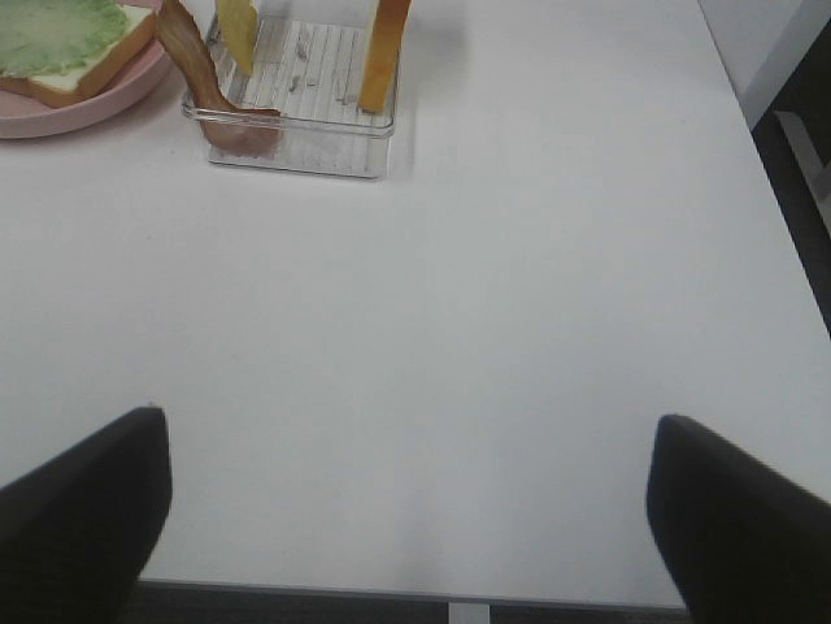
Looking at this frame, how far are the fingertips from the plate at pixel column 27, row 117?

Close to 402 mm.

